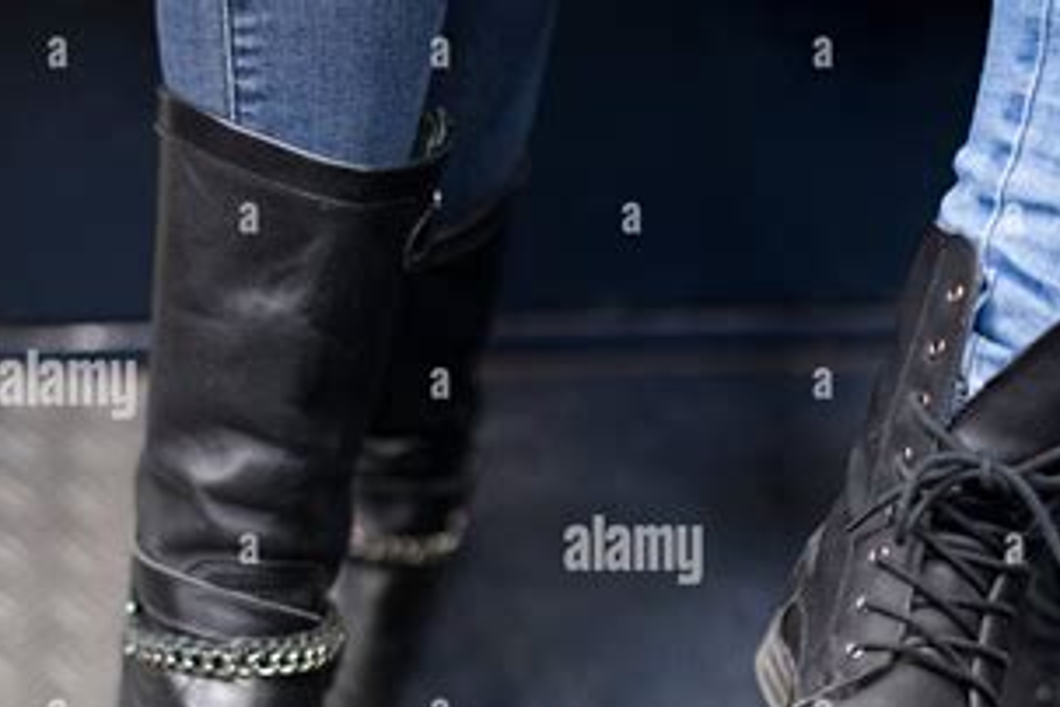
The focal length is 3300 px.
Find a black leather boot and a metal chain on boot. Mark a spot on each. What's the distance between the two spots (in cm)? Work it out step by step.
Black leather boot: pixel (257, 568), depth ≈ 142.0 cm
Metal chain on boot: pixel (232, 652), depth ≈ 143.1 cm
Difference in the image plane ≈ 3.8 cm
Depth difference = 143.1 − 142.0 = 1.1 cm
Distance = √(difference in the image plane² + depth difference²) = √(3.8² + 1.1²) = 4.0 cm
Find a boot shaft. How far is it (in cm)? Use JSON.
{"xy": [264, 365], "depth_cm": 138.1}
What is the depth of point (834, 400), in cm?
189.3
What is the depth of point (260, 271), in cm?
136.6
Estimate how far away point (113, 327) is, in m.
1.892
